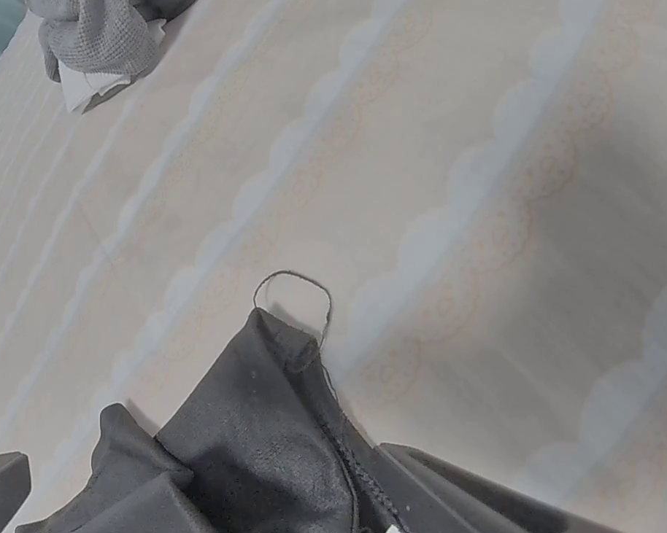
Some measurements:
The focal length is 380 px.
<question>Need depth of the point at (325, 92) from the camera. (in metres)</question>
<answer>about 0.167 metres</answer>
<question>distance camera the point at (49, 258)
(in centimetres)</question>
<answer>about 23.8 centimetres</answer>
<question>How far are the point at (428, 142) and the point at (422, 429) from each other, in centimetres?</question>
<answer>about 9.8 centimetres</answer>
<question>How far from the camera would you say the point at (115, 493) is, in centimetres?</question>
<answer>about 14.0 centimetres</answer>
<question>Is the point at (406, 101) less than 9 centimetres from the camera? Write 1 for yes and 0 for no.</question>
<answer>0</answer>
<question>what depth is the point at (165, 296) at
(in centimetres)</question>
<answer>about 17.5 centimetres</answer>
